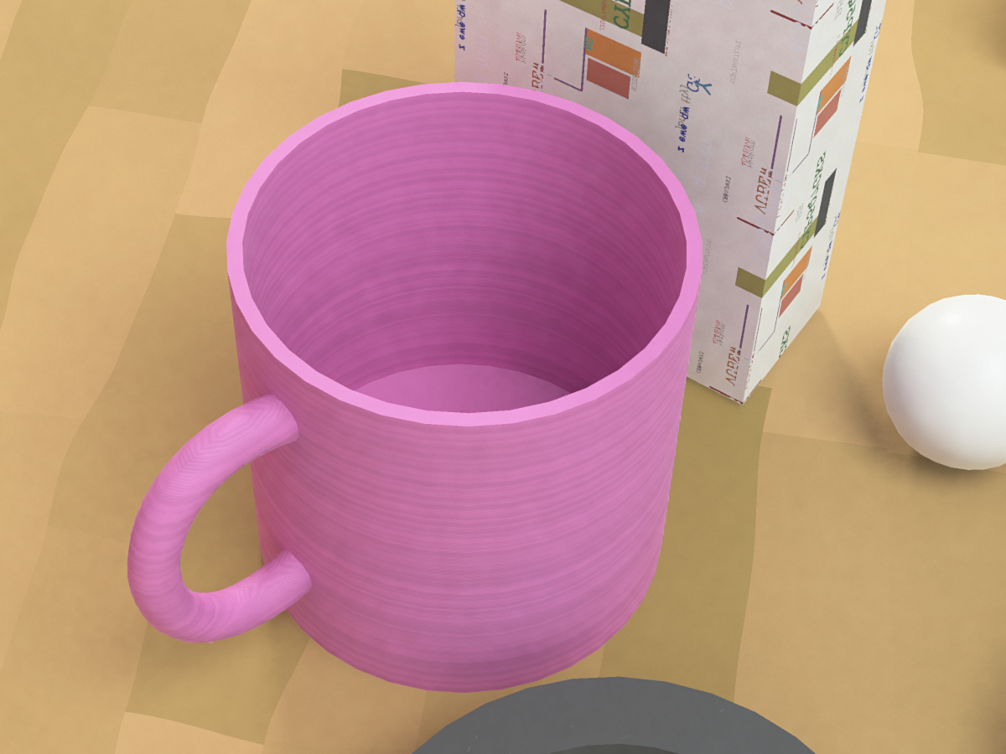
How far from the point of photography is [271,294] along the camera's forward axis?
0.415 m

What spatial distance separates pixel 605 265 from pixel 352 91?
0.139 m

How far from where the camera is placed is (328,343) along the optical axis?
1.476ft

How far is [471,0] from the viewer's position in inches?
17.20

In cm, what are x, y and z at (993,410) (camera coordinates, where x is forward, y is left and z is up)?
(43.6, -10.7, -0.7)

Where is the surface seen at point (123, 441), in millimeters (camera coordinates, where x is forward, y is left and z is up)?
(463, 88, -15)

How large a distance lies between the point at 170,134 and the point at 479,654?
18.9 centimetres

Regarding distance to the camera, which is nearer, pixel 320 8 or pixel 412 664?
pixel 412 664

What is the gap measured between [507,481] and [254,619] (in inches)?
2.77

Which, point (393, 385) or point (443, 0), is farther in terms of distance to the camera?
point (443, 0)

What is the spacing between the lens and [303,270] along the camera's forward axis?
0.425 meters

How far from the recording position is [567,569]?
39.7cm

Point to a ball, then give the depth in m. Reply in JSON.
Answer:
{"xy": [951, 382], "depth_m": 0.437}

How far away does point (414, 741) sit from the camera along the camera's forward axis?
414mm

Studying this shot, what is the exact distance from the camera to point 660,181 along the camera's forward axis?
15.57 inches

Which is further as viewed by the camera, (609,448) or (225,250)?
(225,250)

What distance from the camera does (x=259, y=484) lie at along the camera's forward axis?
16.20 inches

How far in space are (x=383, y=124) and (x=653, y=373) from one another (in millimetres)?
85
